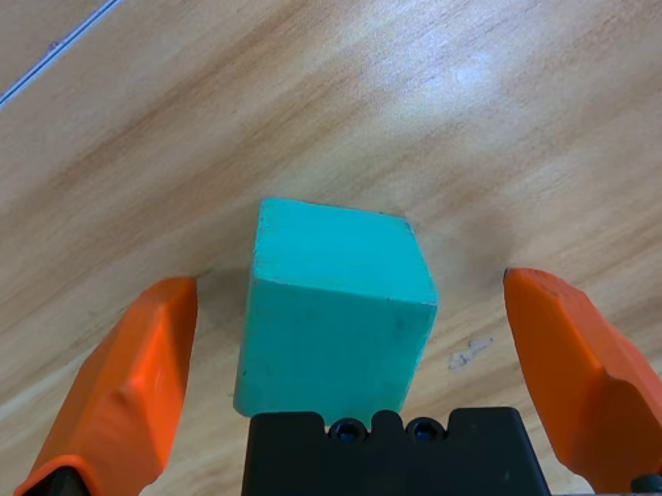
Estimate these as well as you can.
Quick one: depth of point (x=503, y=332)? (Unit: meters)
0.167 m
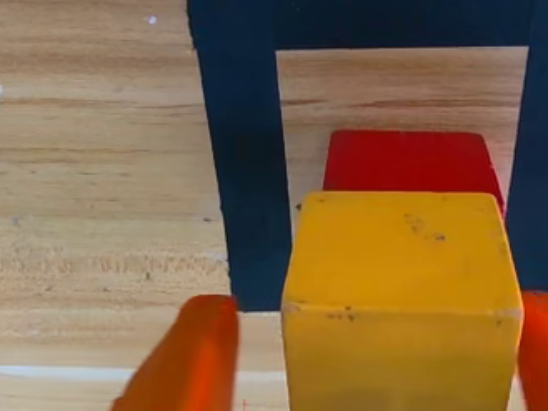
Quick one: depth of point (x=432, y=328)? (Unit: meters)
0.112 m
